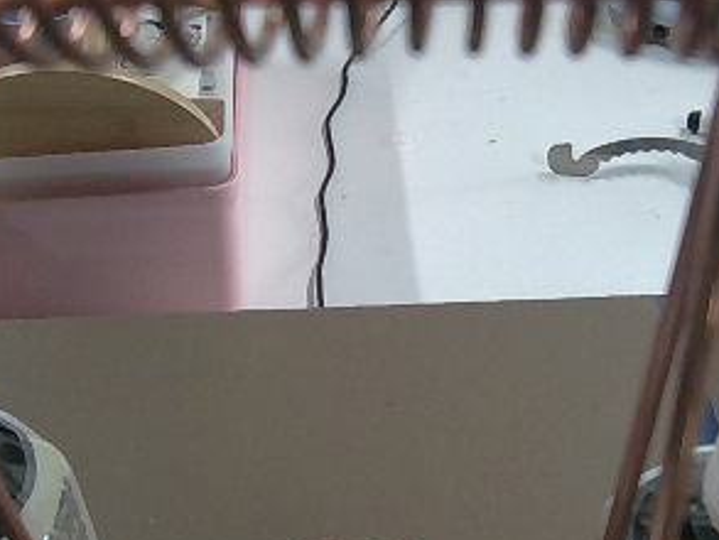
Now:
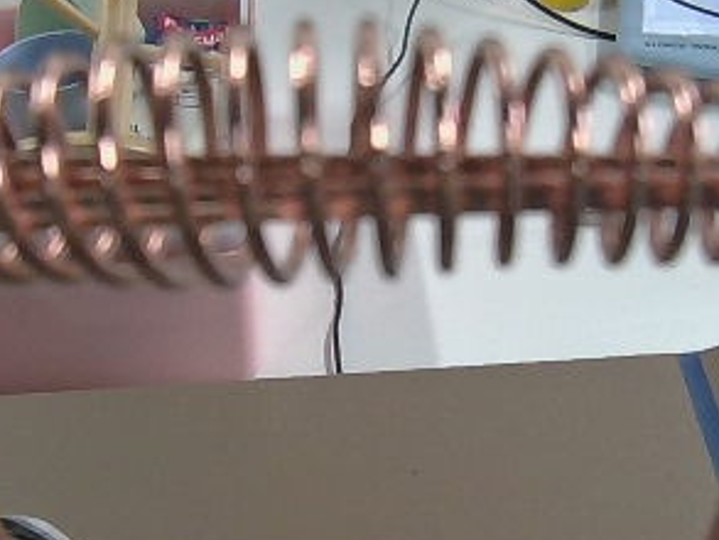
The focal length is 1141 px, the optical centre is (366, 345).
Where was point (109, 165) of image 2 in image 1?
out of view
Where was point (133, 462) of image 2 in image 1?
[110, 389]
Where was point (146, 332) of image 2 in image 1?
[128, 266]
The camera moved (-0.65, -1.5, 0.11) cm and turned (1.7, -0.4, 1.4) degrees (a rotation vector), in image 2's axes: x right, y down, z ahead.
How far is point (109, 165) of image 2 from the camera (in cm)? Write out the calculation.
Same point in image 1: out of view, so can't triangulate
Depth ~ 9.1 cm
